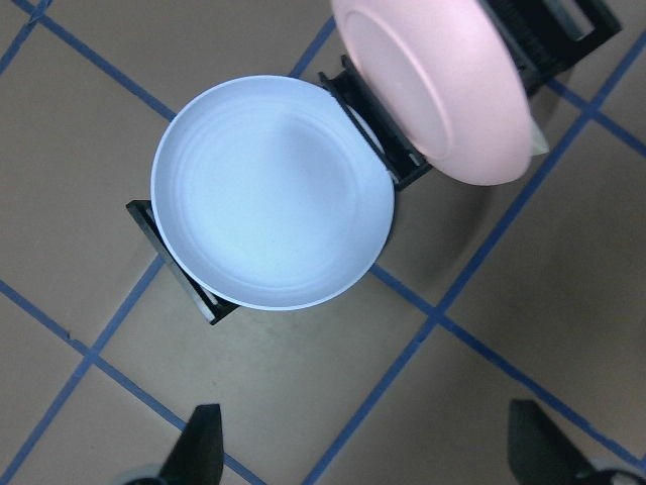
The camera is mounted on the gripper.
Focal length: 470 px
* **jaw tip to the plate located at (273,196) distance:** 256 mm.
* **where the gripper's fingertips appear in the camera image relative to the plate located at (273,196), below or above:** Below.
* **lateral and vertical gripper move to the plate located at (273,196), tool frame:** Left: 57 mm, up: 73 mm.
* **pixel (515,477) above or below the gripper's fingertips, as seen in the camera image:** Below.
